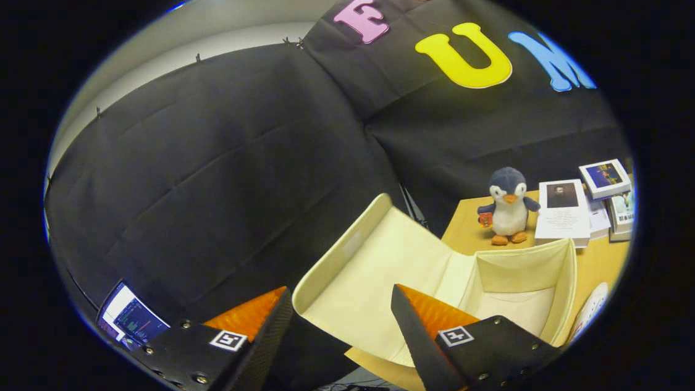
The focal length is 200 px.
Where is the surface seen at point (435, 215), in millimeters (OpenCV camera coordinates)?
(511, 123, 1089)

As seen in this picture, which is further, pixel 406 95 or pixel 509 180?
pixel 406 95

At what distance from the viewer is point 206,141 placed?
0.568 metres

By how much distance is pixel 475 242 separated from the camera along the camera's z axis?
56.2cm

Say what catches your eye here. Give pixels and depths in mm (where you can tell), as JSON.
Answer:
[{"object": "wooden table", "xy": [603, 258]}, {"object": "cream storage box", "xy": [562, 288]}, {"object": "plush penguin", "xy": [508, 205], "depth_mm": 412}]

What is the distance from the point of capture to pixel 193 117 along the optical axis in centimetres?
53.6

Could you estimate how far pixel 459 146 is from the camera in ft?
2.538

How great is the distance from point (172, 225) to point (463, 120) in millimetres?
1165

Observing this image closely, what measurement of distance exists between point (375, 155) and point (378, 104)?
0.997 feet

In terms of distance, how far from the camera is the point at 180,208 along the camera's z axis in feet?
1.631

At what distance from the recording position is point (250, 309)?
9.3 cm

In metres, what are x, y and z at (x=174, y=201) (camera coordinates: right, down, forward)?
(-0.564, 0.008, 0.486)

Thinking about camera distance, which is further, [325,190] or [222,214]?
[325,190]

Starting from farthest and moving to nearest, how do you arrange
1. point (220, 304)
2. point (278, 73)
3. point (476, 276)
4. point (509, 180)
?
point (278, 73) > point (220, 304) > point (509, 180) > point (476, 276)

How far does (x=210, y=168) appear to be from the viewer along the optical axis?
571 millimetres

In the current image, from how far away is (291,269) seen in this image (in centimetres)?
69.6

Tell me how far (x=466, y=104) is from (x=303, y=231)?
875 millimetres

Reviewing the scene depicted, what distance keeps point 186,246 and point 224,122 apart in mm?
523
